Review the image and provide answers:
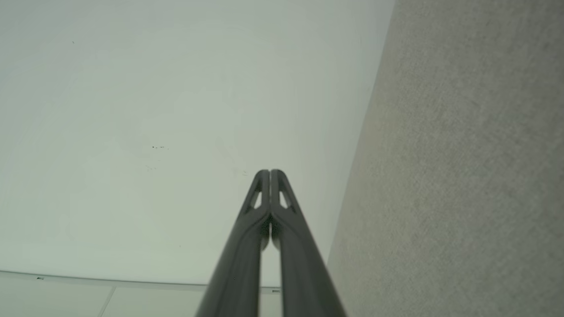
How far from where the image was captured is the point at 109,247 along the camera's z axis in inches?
37.21

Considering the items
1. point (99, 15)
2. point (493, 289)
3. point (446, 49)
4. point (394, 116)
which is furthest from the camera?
point (99, 15)

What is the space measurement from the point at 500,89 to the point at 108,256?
1.264 meters

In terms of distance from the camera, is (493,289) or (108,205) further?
(108,205)

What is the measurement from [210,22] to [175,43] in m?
0.095

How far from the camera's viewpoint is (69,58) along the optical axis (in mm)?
549

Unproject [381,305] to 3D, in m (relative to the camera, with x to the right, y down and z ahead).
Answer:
(0.123, 0.181, 0.296)

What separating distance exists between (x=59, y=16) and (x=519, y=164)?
79.9 cm

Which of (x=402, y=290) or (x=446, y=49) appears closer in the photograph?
(x=446, y=49)

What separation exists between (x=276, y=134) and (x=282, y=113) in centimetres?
6.4

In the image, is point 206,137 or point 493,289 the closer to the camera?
point 493,289

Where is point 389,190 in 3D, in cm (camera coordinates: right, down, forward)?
(12.6, 3.8, 28.9)

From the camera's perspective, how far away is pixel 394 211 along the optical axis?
0.903 feet

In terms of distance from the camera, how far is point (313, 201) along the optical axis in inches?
31.94

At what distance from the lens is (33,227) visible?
2.852 feet

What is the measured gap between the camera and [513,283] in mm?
140

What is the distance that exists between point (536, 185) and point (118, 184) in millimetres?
929

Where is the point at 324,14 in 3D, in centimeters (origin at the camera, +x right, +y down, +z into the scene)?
(8.7, -29.9, 50.8)

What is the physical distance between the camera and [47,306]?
757 mm

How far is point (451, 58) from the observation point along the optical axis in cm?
19.5

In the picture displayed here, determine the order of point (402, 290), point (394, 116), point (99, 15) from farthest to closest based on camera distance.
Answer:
point (99, 15) > point (394, 116) > point (402, 290)

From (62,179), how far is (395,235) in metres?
0.985

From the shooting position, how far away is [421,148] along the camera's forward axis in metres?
0.231
